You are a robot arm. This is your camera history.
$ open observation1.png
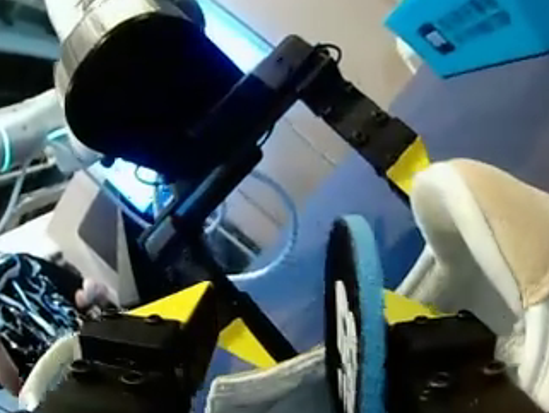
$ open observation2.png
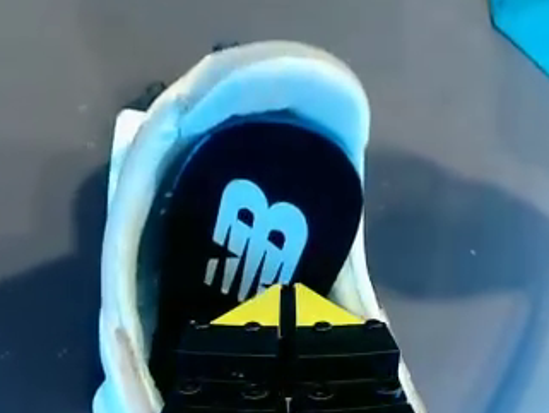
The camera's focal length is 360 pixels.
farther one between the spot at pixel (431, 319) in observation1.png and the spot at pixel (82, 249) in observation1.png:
the spot at pixel (82, 249) in observation1.png
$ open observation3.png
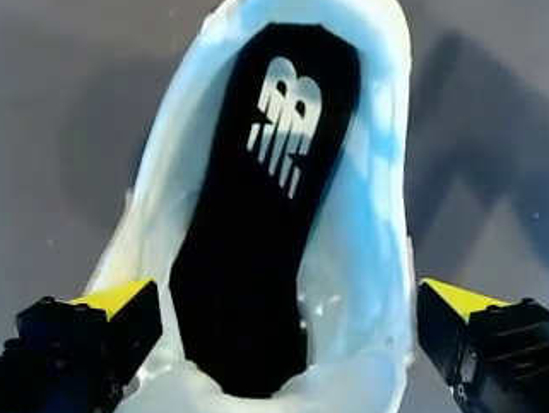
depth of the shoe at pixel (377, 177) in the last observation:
120 millimetres
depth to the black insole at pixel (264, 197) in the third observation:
164 millimetres
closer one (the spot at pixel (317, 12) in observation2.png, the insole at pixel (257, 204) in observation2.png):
the insole at pixel (257, 204) in observation2.png
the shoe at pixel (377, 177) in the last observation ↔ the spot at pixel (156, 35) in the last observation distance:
142 millimetres
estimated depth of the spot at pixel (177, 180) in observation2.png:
97 millimetres
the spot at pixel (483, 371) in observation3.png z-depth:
66 millimetres
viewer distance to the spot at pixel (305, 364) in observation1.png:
124 millimetres
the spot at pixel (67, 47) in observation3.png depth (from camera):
169 millimetres
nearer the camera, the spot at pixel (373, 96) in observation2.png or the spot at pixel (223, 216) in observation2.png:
the spot at pixel (223, 216) in observation2.png
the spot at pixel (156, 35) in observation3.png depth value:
174 millimetres
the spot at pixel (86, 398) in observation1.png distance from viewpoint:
63 millimetres
